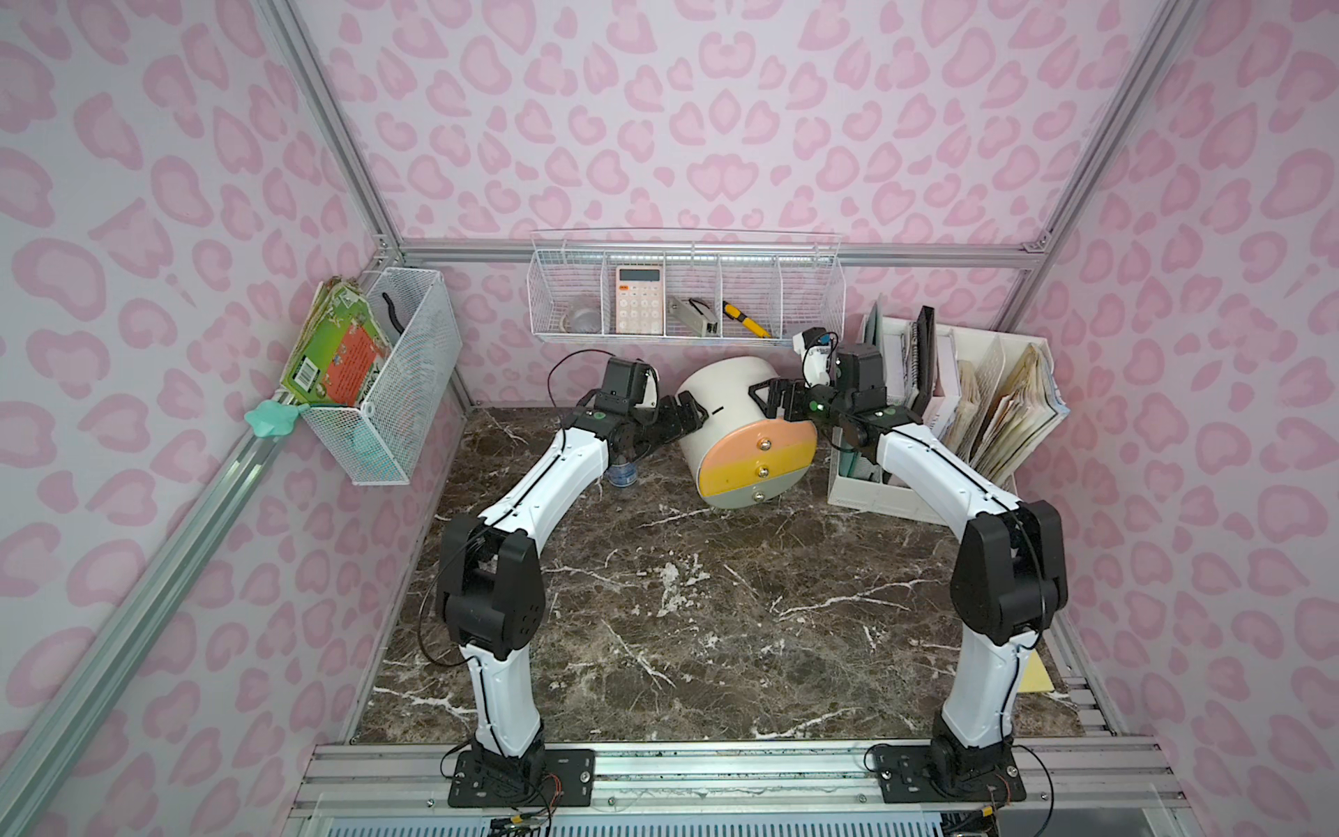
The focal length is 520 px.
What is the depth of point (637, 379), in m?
0.729
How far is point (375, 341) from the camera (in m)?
0.823
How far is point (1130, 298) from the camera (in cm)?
82.0
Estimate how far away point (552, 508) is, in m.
0.562
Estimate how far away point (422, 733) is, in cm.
79.1
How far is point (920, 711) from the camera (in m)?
0.809
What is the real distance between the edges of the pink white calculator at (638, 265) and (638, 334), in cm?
12.6
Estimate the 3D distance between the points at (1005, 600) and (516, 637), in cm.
48.6
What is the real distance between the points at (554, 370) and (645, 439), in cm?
17.0
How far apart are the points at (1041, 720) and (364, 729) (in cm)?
103.6
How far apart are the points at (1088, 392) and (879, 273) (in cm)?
42.2
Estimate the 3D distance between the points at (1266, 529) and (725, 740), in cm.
74.6
